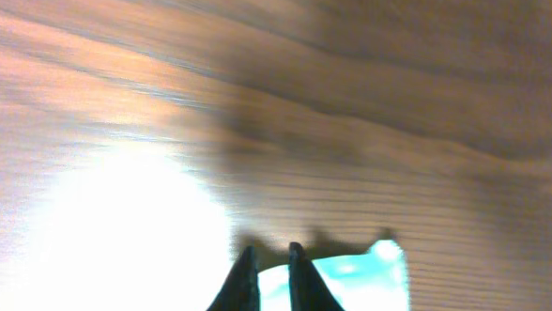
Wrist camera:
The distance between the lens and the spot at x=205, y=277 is 14.5 cm.
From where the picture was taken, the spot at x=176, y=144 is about 13.5 cm away.
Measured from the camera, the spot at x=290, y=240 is 14.9 cm away.
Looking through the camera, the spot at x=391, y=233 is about 15.6 cm away.
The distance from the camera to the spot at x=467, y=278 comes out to 16.6 cm.
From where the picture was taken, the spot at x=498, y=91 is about 15.5 cm away.
